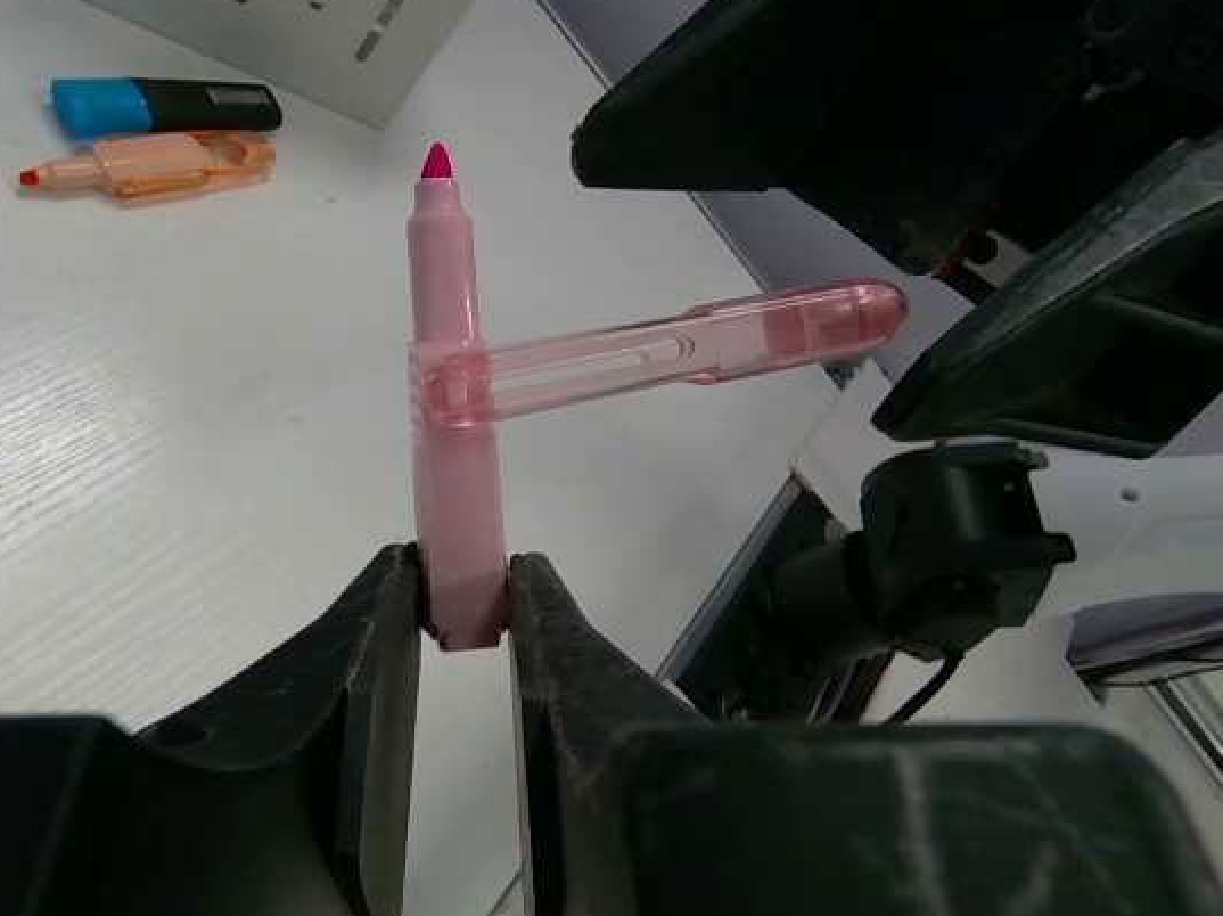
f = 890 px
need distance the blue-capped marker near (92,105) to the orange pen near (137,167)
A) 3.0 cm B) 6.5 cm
A
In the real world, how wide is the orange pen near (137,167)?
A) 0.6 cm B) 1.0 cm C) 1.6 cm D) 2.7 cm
D
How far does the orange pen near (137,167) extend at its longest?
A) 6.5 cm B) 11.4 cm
B
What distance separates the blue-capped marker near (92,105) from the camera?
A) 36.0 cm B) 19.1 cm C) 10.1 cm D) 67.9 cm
A
